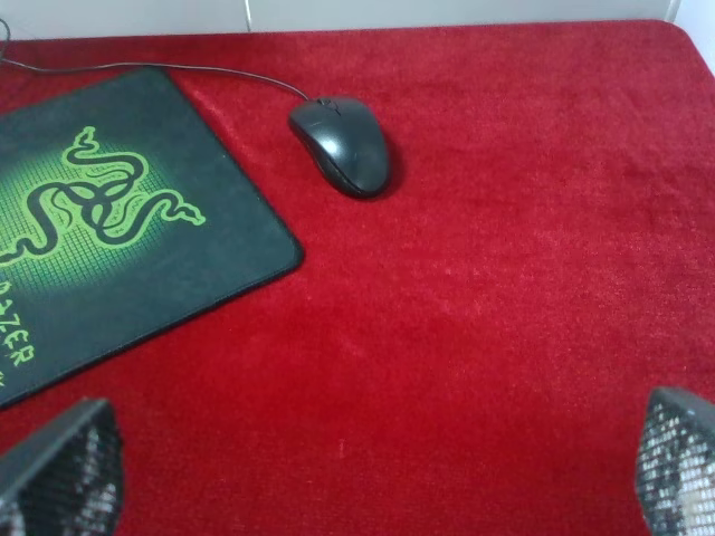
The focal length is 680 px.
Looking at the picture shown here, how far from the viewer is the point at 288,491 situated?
37.0 cm

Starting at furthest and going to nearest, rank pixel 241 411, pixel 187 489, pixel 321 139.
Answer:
pixel 321 139 → pixel 241 411 → pixel 187 489

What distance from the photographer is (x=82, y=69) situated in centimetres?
61.7

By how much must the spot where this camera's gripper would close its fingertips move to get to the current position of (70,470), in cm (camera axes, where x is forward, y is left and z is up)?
(-0.7, 5.0, -0.3)

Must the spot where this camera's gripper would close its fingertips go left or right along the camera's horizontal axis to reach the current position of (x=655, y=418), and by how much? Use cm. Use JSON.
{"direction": "right", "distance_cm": 4.8}

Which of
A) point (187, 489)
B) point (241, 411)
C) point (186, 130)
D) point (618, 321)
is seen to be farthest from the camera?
point (186, 130)

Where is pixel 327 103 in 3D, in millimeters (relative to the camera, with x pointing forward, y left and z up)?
(532, 25, 129)

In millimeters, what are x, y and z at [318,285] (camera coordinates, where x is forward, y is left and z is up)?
(456, 27, -11)

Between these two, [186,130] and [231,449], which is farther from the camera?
[186,130]

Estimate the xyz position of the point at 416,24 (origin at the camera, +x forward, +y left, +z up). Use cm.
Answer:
(65.5, -5.4, 23.4)

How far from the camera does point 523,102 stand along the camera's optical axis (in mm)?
579

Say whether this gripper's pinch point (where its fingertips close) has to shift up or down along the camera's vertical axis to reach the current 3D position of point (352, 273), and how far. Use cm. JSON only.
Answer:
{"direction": "up", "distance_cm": 2.7}

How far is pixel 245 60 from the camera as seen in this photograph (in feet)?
2.042

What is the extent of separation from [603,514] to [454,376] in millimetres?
108

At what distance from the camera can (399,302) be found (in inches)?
17.58

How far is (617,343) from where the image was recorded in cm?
42.5

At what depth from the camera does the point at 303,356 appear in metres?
0.422

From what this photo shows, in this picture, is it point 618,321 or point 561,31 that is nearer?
point 618,321

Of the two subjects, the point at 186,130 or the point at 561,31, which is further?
the point at 561,31

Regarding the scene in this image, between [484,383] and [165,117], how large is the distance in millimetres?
345

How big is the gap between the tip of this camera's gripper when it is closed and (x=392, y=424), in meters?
0.279

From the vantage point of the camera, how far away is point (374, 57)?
2.046ft

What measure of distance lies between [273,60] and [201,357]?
31.6 cm

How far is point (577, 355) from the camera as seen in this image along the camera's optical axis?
41.9cm

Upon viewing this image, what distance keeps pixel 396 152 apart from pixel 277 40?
0.191 metres

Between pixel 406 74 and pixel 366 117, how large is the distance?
11.1 centimetres

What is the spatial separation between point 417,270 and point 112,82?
1.096 feet
